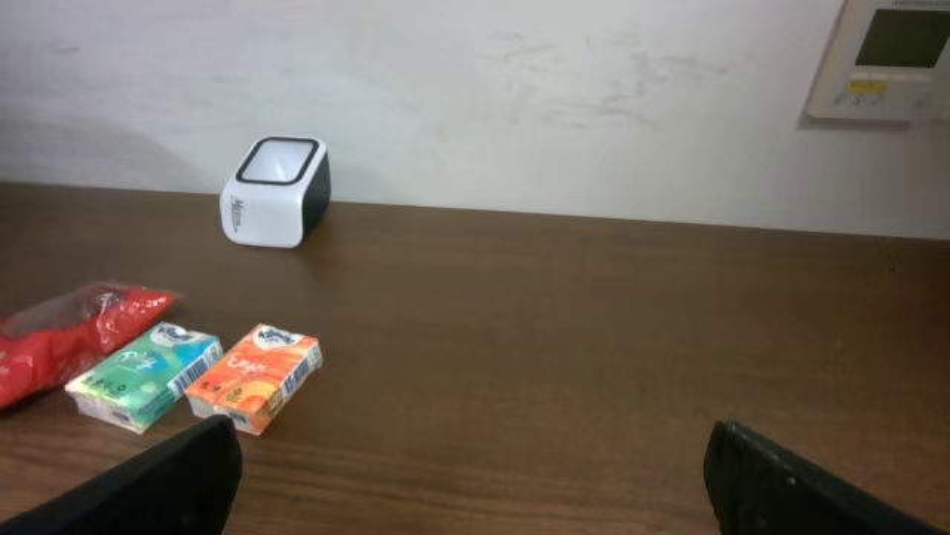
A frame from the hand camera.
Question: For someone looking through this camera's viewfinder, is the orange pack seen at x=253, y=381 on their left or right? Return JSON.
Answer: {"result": "left"}

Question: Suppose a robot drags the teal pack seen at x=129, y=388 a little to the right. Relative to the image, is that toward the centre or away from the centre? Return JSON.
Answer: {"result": "toward the centre"}

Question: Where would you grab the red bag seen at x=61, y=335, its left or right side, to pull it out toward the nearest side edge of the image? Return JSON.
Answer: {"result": "left"}

